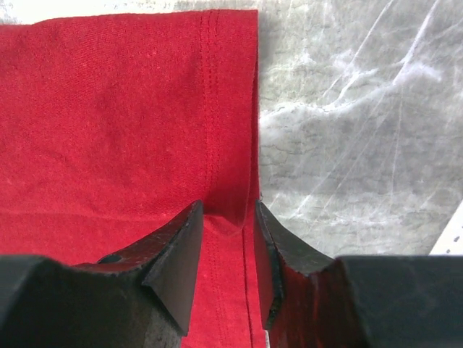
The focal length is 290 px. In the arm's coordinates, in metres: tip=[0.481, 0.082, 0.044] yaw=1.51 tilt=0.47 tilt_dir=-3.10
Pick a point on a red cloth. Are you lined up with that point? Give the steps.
Red cloth: at (129, 110)
Going straight down, the gripper lands at: (229, 193)
Error right in the picture ≈ -0.050 m
Error up in the picture ≈ 0.048 m
Picture right, in the arm's axes = (cos(yaw), sin(yaw)) = (cos(1.51), sin(1.51)) = (0.061, 0.998)
Picture up, in the arm's axes = (-sin(yaw), cos(yaw)) = (-0.998, 0.061)
Move = error right · picture right + error up · picture up = -0.050 · (0.061, 0.998) + 0.048 · (-0.998, 0.061) = (-0.051, -0.047) m
New position = tip + move = (0.481, 0.082) + (-0.051, -0.047) = (0.430, 0.035) m
Length of the move = √((-0.051)² + (-0.047)²) = 0.069 m
Lined up (within 0.02 m)? 0.069 ≥ 0.02, so no
